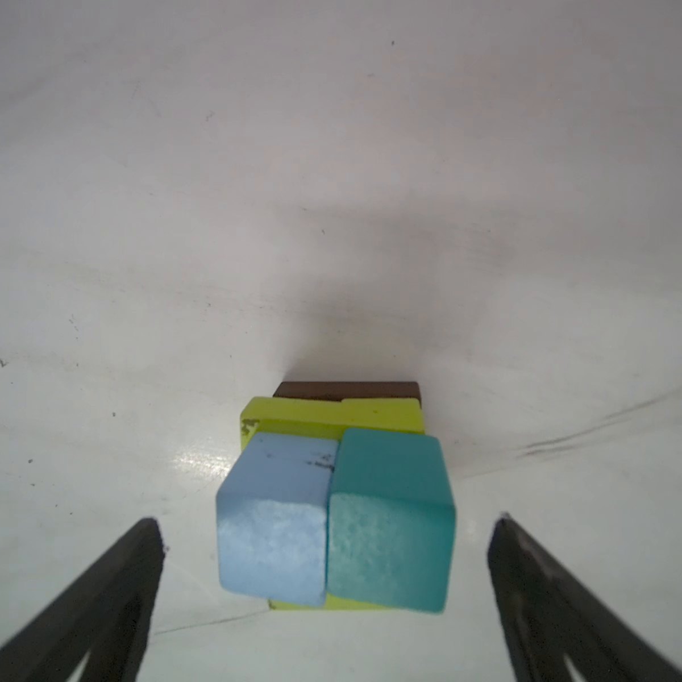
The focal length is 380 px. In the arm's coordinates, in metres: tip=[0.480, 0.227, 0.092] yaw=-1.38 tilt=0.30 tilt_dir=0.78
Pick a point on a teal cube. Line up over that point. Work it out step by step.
Teal cube: at (391, 500)
Spot straight below the gripper: (320, 538)
Offset right in the image ≈ 0.017 m
Offset up in the image ≈ 0.011 m
Image right, in the arm's axes = (cos(yaw), sin(yaw)) = (cos(-1.38), sin(-1.38)) = (0.190, -0.982)
Image up, in the arm's axes = (-sin(yaw), cos(yaw)) = (0.982, 0.190)
Move = offset right × image right + offset up × image up = 0.017 × (0.190, -0.982) + 0.011 × (0.982, 0.190) = (0.014, -0.015) m
Target = tip + move = (0.480, 0.227) + (0.014, -0.015) = (0.494, 0.212) m
Distance to move = √(0.014² + (-0.015)²) = 0.021 m
Lined up already (within 0.02 m)? 0.021 ≥ 0.02, so no
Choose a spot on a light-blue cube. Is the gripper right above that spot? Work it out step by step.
Light-blue cube: at (274, 491)
Spot straight below the gripper: (320, 538)
Offset right in the image ≈ -0.013 m
Offset up in the image ≈ 0.009 m
Image right, in the arm's axes = (cos(yaw), sin(yaw)) = (cos(-1.38), sin(-1.38)) = (0.190, -0.982)
Image up, in the arm's axes = (-sin(yaw), cos(yaw)) = (0.982, 0.190)
Move = offset right × image right + offset up × image up = -0.013 × (0.190, -0.982) + 0.009 × (0.982, 0.190) = (0.006, 0.014) m
Target = tip + move = (0.480, 0.227) + (0.006, 0.014) = (0.486, 0.241) m
Distance to move = √(0.006² + 0.014²) = 0.015 m
Lined up (within 0.02 m)? 0.015 < 0.02, so yes
